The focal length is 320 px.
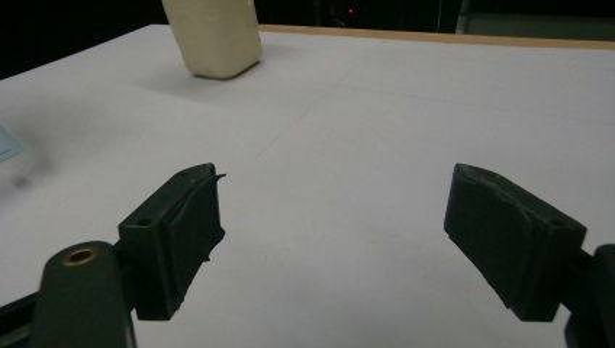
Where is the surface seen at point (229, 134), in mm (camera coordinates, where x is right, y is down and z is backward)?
(-68, -36, -281)

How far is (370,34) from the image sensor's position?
495 millimetres

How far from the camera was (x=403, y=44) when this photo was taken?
0.402m

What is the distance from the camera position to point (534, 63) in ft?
1.036

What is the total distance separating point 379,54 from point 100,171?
32.3 centimetres

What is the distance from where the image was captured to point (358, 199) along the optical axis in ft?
0.658

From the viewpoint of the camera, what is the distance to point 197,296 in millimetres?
162

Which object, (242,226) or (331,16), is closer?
(242,226)

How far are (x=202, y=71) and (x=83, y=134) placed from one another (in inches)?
5.68

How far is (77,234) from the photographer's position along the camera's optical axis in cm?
20.7

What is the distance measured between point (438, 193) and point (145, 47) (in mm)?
535

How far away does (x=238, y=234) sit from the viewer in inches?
7.51

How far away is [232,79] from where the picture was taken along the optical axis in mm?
377

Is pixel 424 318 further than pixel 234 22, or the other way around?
pixel 234 22

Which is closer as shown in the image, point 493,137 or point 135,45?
point 493,137

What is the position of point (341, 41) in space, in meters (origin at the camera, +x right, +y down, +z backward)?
(0.050, -0.187, -0.440)

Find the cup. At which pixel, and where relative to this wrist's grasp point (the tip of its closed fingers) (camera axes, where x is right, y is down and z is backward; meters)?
[212,35], offset (-0.110, -0.159, -0.226)

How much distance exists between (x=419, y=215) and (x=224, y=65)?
0.927 feet
